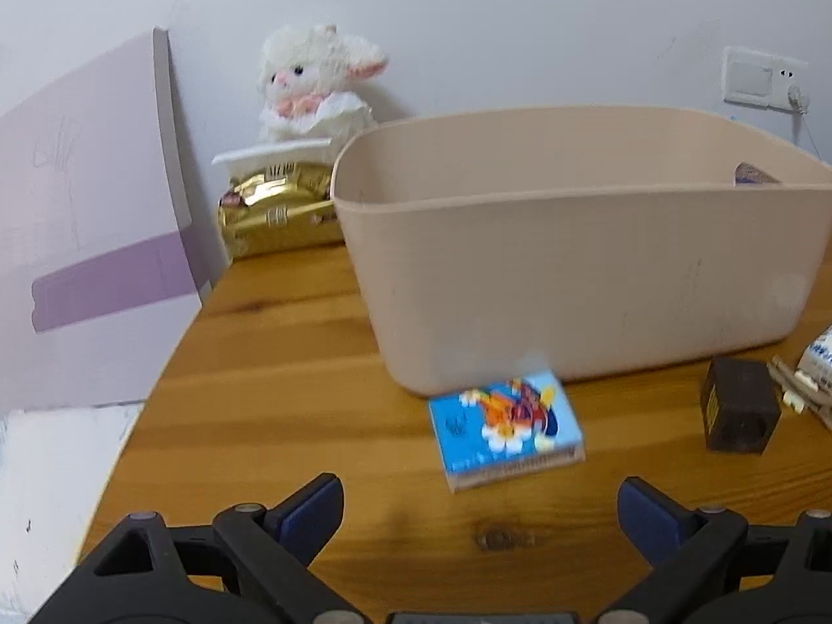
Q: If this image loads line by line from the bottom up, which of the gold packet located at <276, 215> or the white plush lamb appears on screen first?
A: The gold packet
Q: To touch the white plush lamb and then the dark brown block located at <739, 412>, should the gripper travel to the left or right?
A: Right
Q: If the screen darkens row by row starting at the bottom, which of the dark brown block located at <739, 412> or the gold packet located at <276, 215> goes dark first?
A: The dark brown block
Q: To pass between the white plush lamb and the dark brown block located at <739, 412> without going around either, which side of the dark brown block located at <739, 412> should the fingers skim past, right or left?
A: Left
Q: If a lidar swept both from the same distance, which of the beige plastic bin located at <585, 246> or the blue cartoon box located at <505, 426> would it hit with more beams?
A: The beige plastic bin
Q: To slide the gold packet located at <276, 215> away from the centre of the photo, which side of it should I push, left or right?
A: Right
